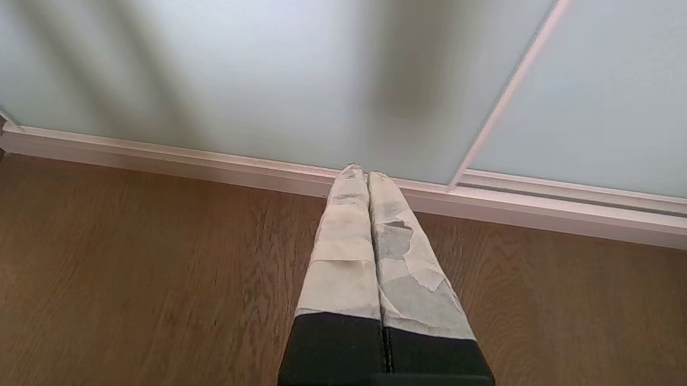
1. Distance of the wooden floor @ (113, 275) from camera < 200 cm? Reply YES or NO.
YES
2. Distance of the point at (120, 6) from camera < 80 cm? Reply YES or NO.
YES
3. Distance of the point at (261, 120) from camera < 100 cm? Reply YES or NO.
YES
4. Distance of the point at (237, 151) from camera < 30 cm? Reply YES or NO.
NO
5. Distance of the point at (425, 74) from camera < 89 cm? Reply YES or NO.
YES
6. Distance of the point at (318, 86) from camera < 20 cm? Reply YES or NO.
NO
